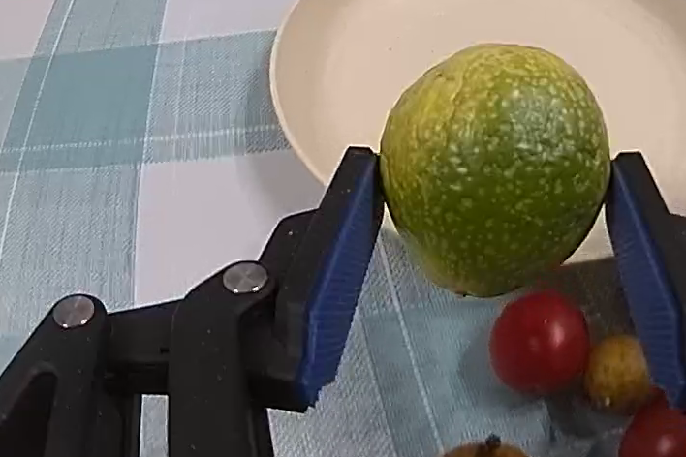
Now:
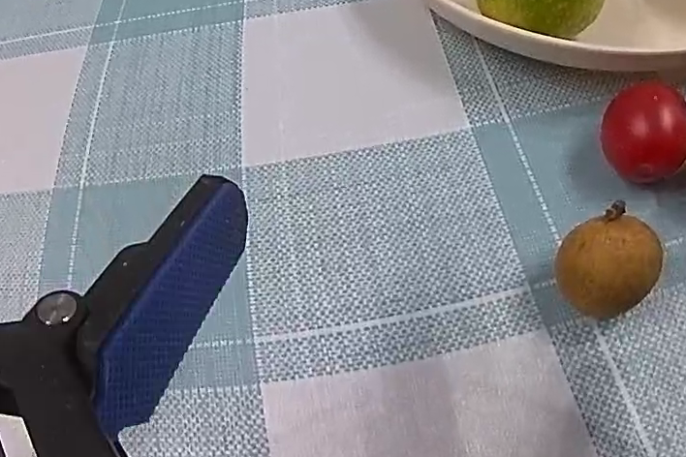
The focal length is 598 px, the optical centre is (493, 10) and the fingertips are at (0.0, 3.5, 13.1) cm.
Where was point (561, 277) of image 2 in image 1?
out of view
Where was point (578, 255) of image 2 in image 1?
out of view
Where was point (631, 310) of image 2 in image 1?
out of view
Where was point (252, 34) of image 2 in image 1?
[148, 183]
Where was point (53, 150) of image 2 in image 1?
out of view
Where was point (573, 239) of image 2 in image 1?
out of view
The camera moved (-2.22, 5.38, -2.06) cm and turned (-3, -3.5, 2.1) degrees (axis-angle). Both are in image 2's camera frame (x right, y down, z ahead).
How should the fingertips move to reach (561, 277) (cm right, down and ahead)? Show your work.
Match in image 1: out of view, so can't triangulate
Estimated depth ~ 14.6 cm
Right of the camera ~ 1.8 cm
Down from the camera ~ 7.1 cm
From the fingertips = (right, down, depth) - fingertips = (1.8, 7.1, 14.6) - (0.0, 3.5, 13.1) = (1.8, 3.6, 1.5) cm
Between the fingers? no
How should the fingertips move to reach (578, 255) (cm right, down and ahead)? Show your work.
Match in image 1: out of view, so can't triangulate
Estimated depth ~ 14.2 cm
Right of the camera ~ 2.2 cm
Down from the camera ~ 6.3 cm
From the fingertips = (right, down, depth) - fingertips = (2.2, 6.3, 14.2) - (0.0, 3.5, 13.1) = (2.2, 2.8, 1.1) cm
Between the fingers? no
